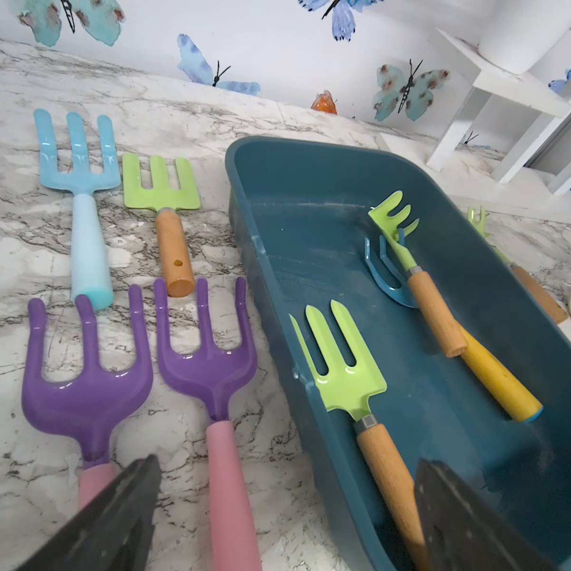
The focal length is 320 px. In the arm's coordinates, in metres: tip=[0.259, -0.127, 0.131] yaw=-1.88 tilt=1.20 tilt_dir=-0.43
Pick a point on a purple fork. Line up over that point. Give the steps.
Purple fork: pixel (79, 409)
Spot straight below the gripper: (229, 522)
Error right in the image ~ -0.092 m
Error up in the image ~ 0.049 m
Image right, in the arm's axes = (cos(yaw), sin(yaw)) = (cos(-1.88), sin(-1.88)) = (-0.304, -0.953)
Image up, in the arm's axes = (-sin(yaw), cos(yaw)) = (0.953, -0.304)
Move = error right * image right + error up * image up = -0.092 * (-0.304, -0.953) + 0.049 * (0.953, -0.304) = (0.075, 0.073) m
New position = tip + move = (0.259, -0.127) + (0.075, 0.073) = (0.334, -0.054) m
Length of the move = sqrt(0.075**2 + 0.073**2) = 0.105 m
Lined up before the move (within 0.02 m)? 0.105 >= 0.02, so no
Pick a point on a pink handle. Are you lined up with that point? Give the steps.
Pink handle: pixel (235, 546)
Spot straight below the gripper: (229, 522)
Error right in the image ~ 0.004 m
Error up in the image ~ -0.009 m
Image right, in the arm's axes = (cos(yaw), sin(yaw)) = (cos(-1.88), sin(-1.88)) = (-0.304, -0.953)
Image up, in the arm's axes = (-sin(yaw), cos(yaw)) = (0.953, -0.304)
Move = error right * image right + error up * image up = 0.004 * (-0.304, -0.953) + (-0.009) * (0.953, -0.304) = (-0.010, -0.001) m
New position = tip + move = (0.259, -0.127) + (-0.010, -0.001) = (0.249, -0.128) m
Length of the move = sqrt((-0.010)**2 + (-0.001)**2) = 0.010 m
Lined up (within 0.02 m)? 0.010 < 0.02, so yes
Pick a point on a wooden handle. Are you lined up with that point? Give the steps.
Wooden handle: pixel (438, 316)
Spot straight below the gripper: (229, 522)
Error right in the image ~ 0.170 m
Error up in the image ~ 0.149 m
Image right, in the arm's axes = (cos(yaw), sin(yaw)) = (cos(-1.88), sin(-1.88)) = (-0.304, -0.953)
Image up, in the arm's axes = (-sin(yaw), cos(yaw)) = (0.953, -0.304)
Move = error right * image right + error up * image up = 0.170 * (-0.304, -0.953) + 0.149 * (0.953, -0.304) = (0.090, -0.207) m
New position = tip + move = (0.259, -0.127) + (0.090, -0.207) = (0.349, -0.334) m
Length of the move = sqrt(0.090**2 + (-0.207)**2) = 0.226 m
Lined up (within 0.02 m)? 0.226 >= 0.02, so no
